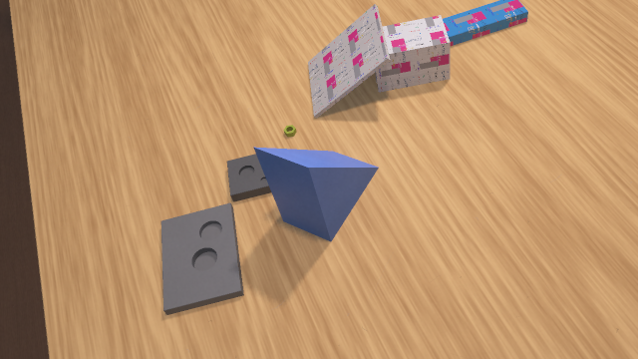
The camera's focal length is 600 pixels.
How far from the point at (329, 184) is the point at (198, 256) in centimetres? 21 centimeters
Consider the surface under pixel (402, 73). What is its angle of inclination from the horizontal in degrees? 90°
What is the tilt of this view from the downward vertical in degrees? 39°
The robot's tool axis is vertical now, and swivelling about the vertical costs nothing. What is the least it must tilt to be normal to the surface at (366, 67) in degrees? 36°
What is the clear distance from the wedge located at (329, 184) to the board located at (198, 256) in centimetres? 7 centimeters
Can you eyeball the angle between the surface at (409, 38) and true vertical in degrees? 90°
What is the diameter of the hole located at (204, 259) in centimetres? 3 centimeters
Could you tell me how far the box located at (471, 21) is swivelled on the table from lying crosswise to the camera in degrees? 15°
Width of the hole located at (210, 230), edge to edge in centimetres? 3 centimeters
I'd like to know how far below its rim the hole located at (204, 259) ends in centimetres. 1 centimeter
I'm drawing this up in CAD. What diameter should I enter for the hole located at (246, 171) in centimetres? 2 centimeters
